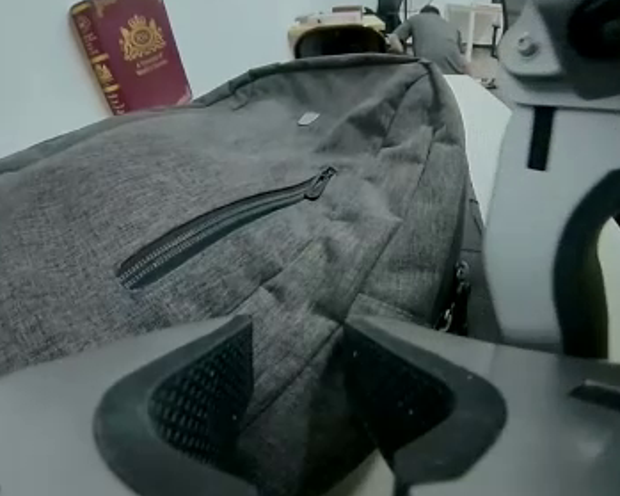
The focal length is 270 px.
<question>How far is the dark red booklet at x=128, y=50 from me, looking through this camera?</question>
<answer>~29.0 cm</answer>
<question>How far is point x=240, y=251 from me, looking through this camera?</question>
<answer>~12.5 cm</answer>
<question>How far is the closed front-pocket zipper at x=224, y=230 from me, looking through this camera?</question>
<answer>~12.2 cm</answer>
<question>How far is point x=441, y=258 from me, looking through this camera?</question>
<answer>~12.5 cm</answer>
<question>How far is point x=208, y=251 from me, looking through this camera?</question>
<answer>~11.2 cm</answer>
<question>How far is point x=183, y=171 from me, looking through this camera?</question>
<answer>~12.7 cm</answer>
